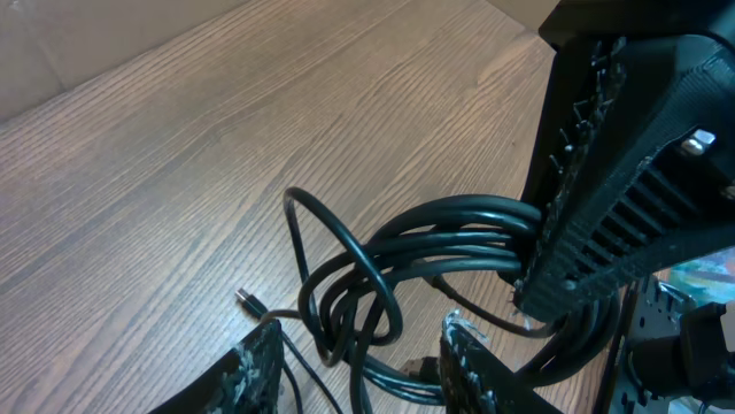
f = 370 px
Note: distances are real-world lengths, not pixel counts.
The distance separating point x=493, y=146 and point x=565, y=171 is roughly 53.0 cm.
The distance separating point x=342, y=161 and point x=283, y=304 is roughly 20.8 cm.
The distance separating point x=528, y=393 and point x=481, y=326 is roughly 42.8 cm.
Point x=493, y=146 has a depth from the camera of 60.6 cm.
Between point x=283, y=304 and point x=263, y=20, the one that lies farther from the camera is point x=263, y=20.
